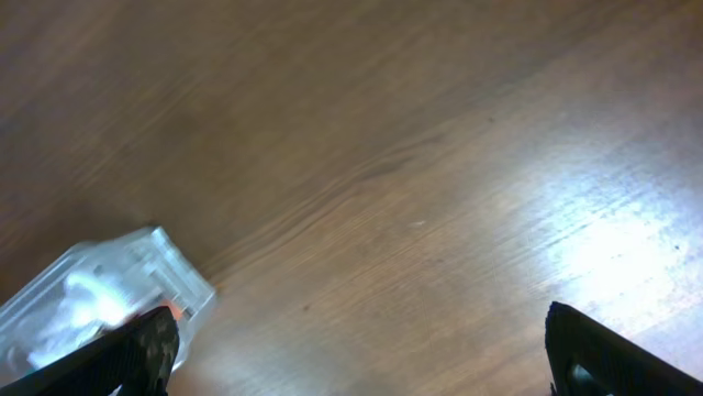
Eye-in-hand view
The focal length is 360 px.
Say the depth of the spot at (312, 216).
0.366 m.

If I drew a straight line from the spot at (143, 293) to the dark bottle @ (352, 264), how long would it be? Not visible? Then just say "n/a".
n/a

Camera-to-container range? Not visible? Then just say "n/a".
0.289 m.

